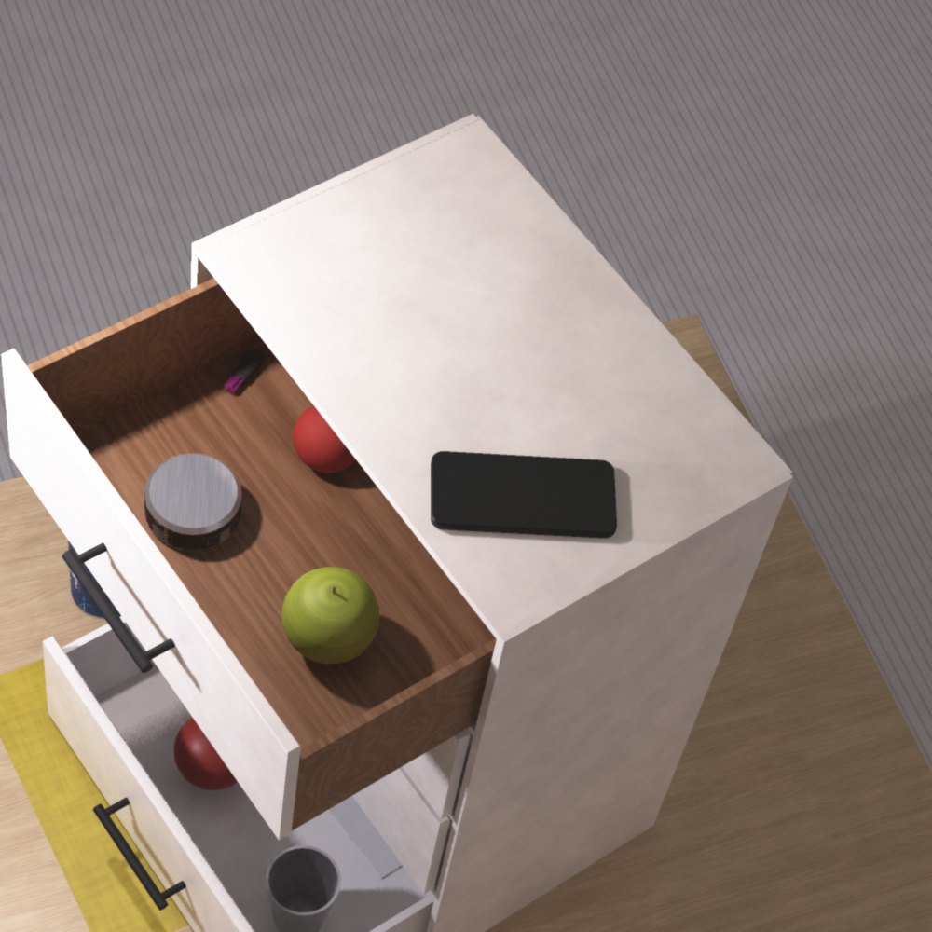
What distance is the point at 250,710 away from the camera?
187.9cm

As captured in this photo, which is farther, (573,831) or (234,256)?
(573,831)

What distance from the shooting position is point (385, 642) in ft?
6.85

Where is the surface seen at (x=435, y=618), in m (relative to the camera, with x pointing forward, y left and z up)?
(2.107, 0.027, -0.133)

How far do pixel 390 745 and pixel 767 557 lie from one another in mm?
935

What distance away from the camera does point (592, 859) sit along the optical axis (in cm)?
254.9

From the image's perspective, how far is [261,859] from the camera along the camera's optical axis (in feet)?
8.24

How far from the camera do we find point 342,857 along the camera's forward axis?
252.2cm

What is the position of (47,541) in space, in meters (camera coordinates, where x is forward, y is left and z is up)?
(2.709, 0.472, -0.086)

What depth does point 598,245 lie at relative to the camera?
3861 mm

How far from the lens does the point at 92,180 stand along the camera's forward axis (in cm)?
382.3

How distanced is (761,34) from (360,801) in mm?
2184

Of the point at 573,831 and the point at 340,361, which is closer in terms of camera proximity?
the point at 340,361

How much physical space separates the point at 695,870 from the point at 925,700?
3.229 ft

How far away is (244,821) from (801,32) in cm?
215.3

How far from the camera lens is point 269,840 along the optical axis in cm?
252.4

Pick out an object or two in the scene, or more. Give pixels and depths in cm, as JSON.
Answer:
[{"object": "can", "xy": [193, 501], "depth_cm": 210.5}, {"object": "phone", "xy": [523, 494], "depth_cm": 197.9}]
